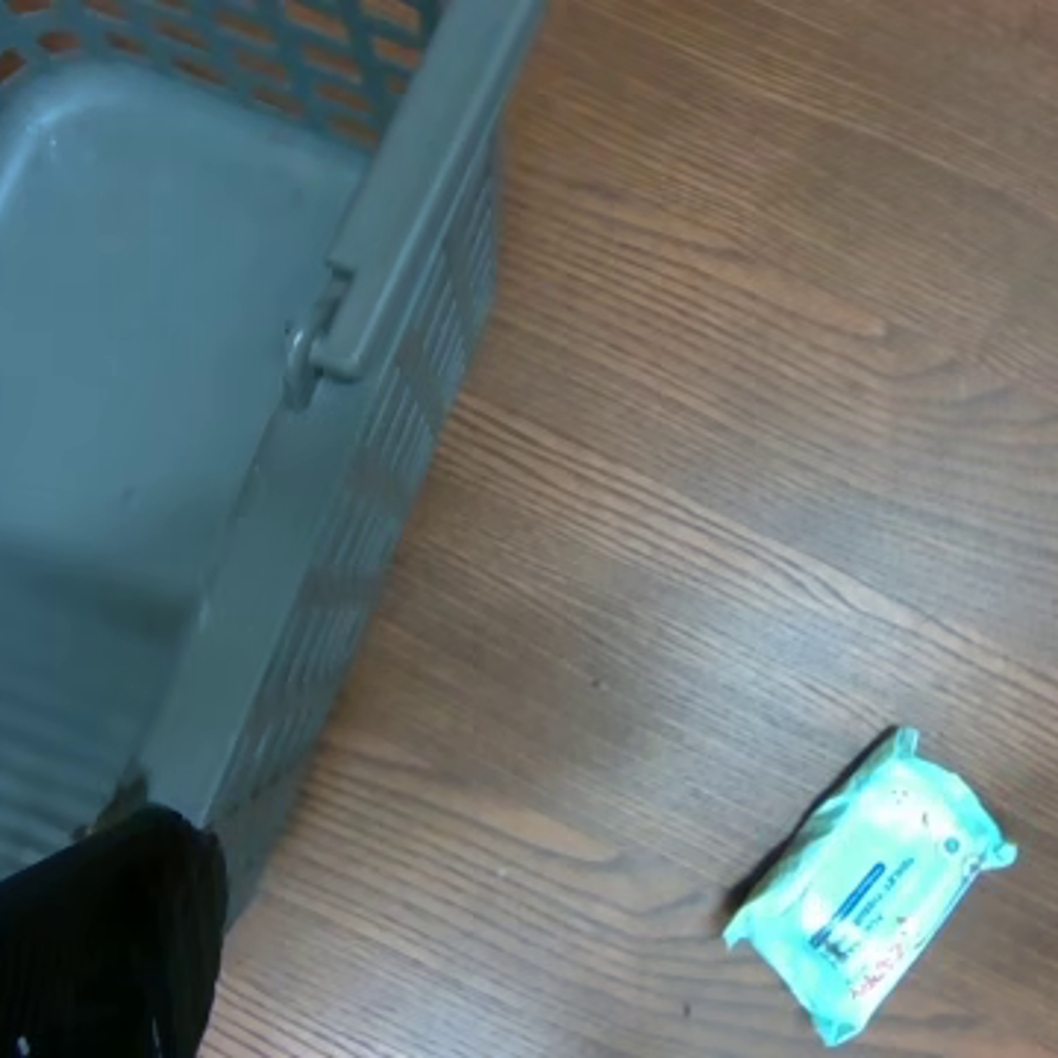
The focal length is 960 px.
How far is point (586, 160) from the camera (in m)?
0.47
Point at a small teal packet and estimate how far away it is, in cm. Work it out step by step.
Location: (847, 909)
Edge pixels: (784, 978), (962, 782)
Apparent size = sqrt((962 - 784)**2 + (978 - 782)**2) = 265 px
Real size ~ 11.7 cm
Depth = focal length * real size / apparent size = 960 * 11.7 / 265 = 42.4 cm
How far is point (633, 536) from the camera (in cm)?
45.2
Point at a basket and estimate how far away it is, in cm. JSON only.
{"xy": [110, 218], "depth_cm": 44.1}
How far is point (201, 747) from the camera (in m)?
0.21
